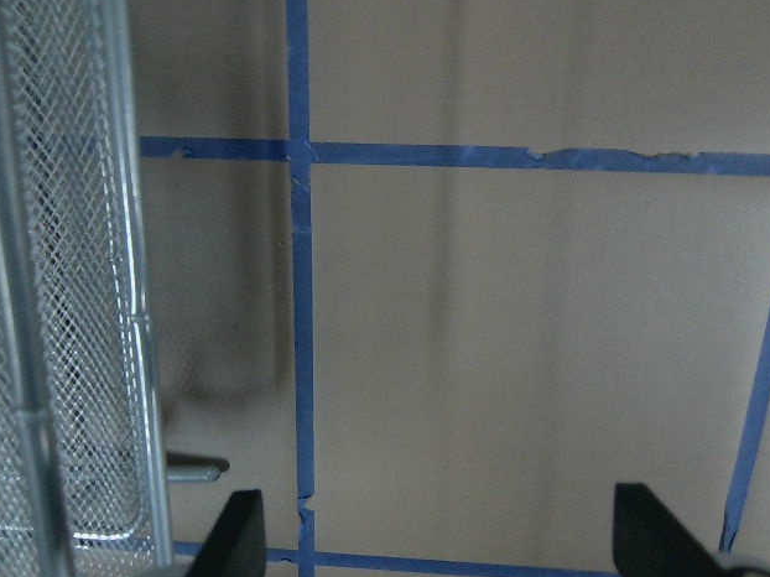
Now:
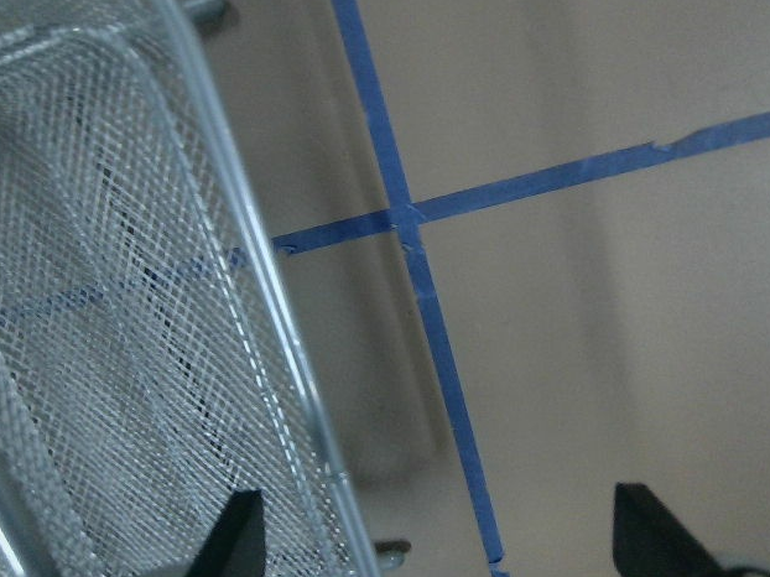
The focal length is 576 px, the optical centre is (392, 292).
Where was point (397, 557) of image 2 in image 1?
[214, 473]
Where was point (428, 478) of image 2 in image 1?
[262, 404]
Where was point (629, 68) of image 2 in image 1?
[522, 78]
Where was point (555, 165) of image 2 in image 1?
[442, 144]
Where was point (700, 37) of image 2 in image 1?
[585, 69]
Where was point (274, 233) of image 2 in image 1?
[175, 131]
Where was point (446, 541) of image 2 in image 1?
[263, 469]
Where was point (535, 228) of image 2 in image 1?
[412, 195]
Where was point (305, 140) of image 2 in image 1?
[226, 53]
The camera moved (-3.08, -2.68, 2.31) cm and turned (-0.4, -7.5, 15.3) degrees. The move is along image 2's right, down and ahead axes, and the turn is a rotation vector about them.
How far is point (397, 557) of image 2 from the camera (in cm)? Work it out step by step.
Same point in image 1: (214, 473)
Lens distortion: small
Corrected for the turn = (214, 473) rotated by (0.4, 7.5, -15.3) degrees = (345, 494)
Disparity in y = 494 - 557 = -63 px
Pixels from centre = 494 - 292 = 202 px
Depth = (focal length × move down - pixels from centre × move ahead) / disparity = (576 × (-2.68) - 202 × 2.31) / (-63) = (-1543.68 - 466.62) / (-63) = -2010.3 / (-63) = 31.9 cm
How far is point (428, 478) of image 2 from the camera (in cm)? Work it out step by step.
Same point in image 1: (262, 404)
Lens distortion: small
Corrected for the turn = (262, 404) rotated by (0.4, 7.5, -15.3) degrees = (371, 418)
Disparity in y = 418 - 478 = -60 px
Pixels from centre = 418 - 292 = 126 px
Depth = (focal length × move down - pixels from centre × move ahead) / disparity = (576 × (-2.68) - 126 × 2.31) / (-60) = (-1543.68 - 291.06) / (-60) = -1834.74 / (-60) = 30.6 cm
